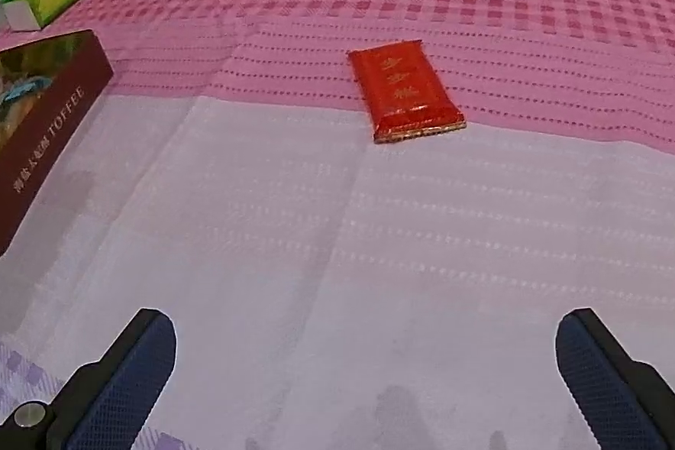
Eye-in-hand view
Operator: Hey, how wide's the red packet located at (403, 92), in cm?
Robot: My estimate is 5.5 cm.
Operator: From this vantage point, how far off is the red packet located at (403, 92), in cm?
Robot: About 32.5 cm.
